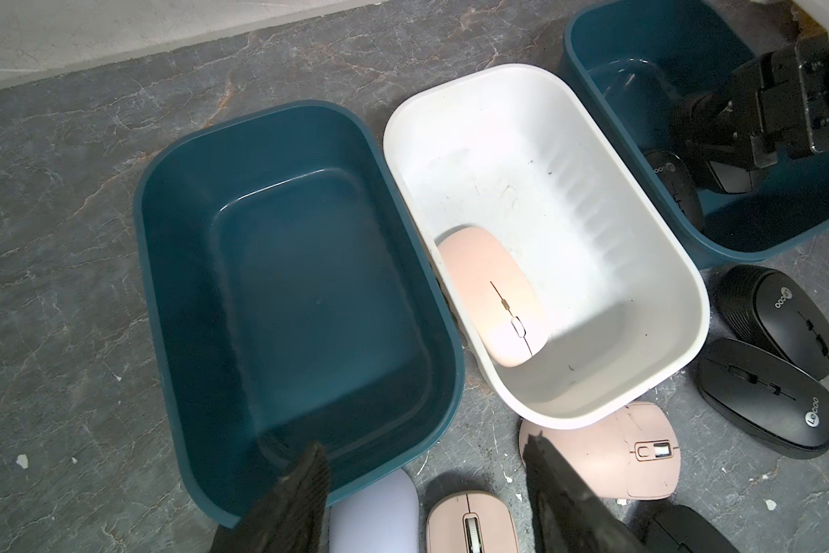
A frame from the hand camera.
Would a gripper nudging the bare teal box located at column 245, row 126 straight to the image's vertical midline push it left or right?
Right
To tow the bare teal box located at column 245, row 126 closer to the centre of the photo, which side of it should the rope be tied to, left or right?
Right
